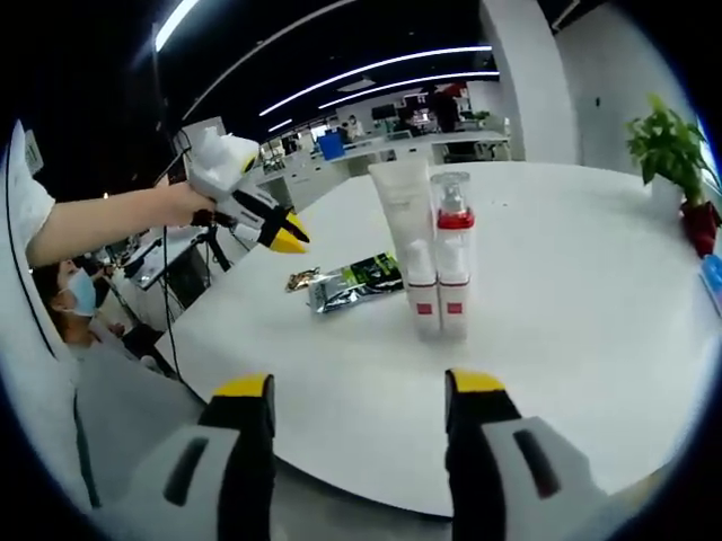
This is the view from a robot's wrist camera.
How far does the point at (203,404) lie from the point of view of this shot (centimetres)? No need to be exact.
25 centimetres
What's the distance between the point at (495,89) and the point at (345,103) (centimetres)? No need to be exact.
355 centimetres
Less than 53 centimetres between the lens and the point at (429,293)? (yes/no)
yes
